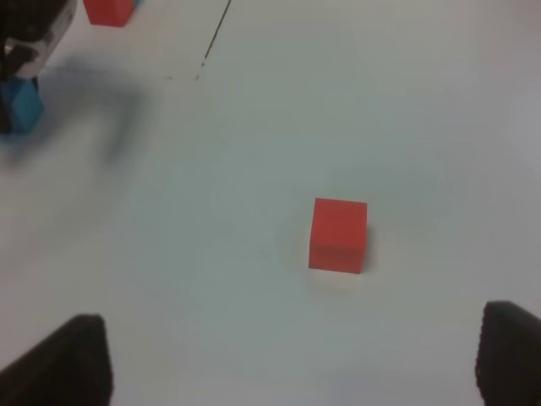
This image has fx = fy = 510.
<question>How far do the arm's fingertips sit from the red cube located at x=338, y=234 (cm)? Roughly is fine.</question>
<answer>26 cm</answer>
